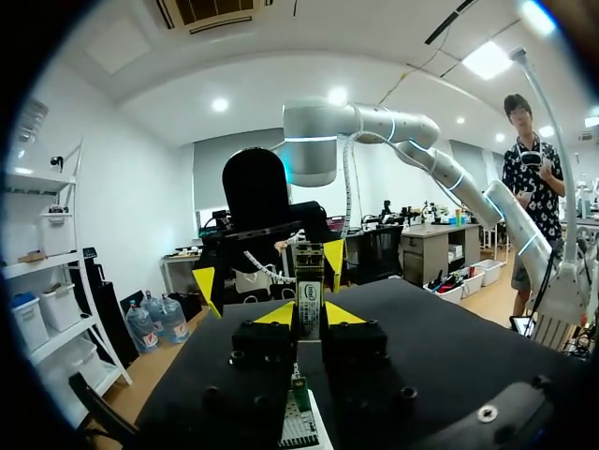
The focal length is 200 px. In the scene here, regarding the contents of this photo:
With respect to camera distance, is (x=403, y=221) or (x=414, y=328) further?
(x=403, y=221)

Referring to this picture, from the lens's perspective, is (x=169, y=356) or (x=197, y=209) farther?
(x=197, y=209)

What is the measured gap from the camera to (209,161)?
293.3cm

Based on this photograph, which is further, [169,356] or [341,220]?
[341,220]

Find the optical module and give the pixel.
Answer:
(309,293)

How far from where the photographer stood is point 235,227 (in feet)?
0.678

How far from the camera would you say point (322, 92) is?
201.5 centimetres

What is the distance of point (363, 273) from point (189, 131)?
10.168ft

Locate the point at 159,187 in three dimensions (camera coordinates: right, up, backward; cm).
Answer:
(-217.8, 61.5, -222.6)

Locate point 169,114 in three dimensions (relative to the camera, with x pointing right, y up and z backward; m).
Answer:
(-1.771, 1.457, -1.727)

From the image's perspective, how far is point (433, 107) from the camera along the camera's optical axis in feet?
7.032

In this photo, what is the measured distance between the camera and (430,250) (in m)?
1.704

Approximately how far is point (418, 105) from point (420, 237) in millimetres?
2053

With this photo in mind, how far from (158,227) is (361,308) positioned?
2.802 metres

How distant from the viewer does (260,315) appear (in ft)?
1.748

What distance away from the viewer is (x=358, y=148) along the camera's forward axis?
3152 millimetres

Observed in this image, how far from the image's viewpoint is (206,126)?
7.799 ft

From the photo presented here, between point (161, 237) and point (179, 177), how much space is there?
3.834ft
